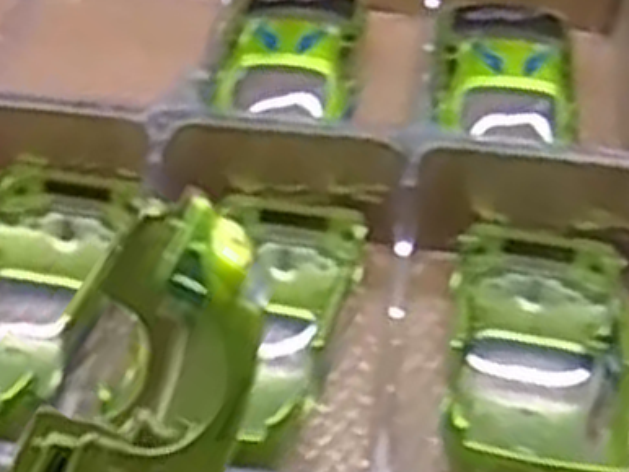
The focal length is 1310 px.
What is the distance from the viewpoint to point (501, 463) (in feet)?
1.04

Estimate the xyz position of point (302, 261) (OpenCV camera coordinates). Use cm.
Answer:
(-0.4, 0.8, 43.1)

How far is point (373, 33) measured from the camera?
55.1cm

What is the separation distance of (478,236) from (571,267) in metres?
0.03

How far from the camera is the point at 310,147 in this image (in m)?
0.43

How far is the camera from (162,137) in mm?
415

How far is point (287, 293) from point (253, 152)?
0.157ft

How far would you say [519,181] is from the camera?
1.382 ft

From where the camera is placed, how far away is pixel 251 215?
0.44m

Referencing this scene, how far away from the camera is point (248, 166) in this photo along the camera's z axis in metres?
0.43

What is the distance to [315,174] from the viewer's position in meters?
0.43

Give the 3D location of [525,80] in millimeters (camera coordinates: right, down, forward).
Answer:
(73, -54, 464)

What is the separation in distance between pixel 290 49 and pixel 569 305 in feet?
0.45

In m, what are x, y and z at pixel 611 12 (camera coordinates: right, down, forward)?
(0.121, -0.091, 0.545)

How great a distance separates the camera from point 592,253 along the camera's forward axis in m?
0.43
